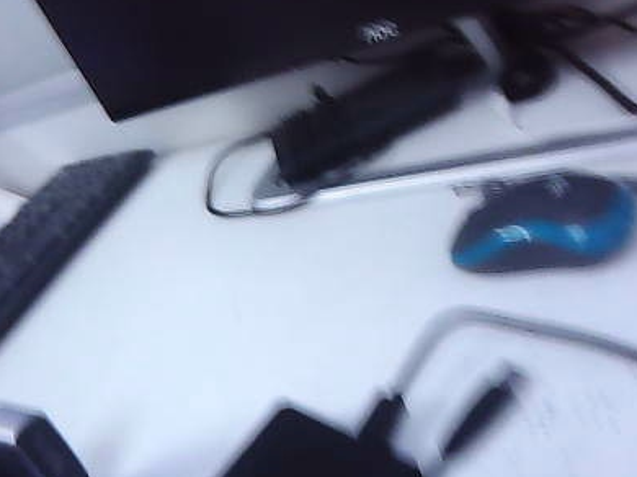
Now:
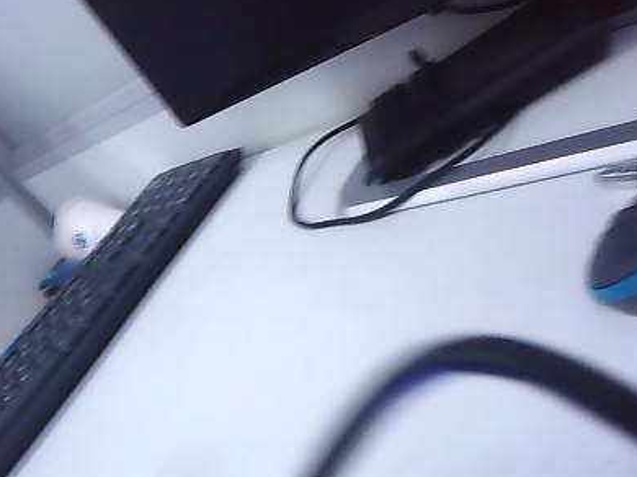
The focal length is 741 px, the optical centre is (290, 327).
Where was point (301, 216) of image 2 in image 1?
[216, 206]
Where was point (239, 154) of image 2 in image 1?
[149, 154]
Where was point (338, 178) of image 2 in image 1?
[249, 179]
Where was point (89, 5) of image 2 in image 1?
[45, 9]
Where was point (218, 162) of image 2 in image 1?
[130, 159]
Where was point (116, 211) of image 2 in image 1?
[16, 196]
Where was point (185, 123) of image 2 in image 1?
[116, 120]
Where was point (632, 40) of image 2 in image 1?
[475, 97]
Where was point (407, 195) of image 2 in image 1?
[309, 195]
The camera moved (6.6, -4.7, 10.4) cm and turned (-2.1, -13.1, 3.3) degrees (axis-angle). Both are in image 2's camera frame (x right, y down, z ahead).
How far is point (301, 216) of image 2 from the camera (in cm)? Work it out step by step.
In image 1: (216, 206)
Lens distortion: small
Without the rotation = (216, 206) rotated by (2.1, 13.1, -3.3) degrees = (378, 177)
Parallax in x = 378 - 301 = 77 px
Pixels from centre = 378 - 290 = 88 px
Depth = (focal length × move right - pixels from centre × move ahead) / parallax = (741 × 6.6 - 88 × 10.4) / 77 = (4890.6 - 915.2) / 77 = 3975.4 / 77 = 51.6 cm
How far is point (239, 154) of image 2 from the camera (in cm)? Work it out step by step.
In image 1: (149, 154)
Lens distortion: small
Without the rotation = (149, 154) rotated by (2.1, 13.1, -3.3) degrees = (309, 132)
Parallax in x = 309 - 239 = 70 px
Pixels from centre = 309 - 290 = 19 px
Depth = (focal length × move right - pixels from centre × move ahead) / parallax = (741 × 6.6 - 19 × 10.4) / 70 = (4890.6 - 197.6) / 70 = 4693 / 70 = 67.0 cm
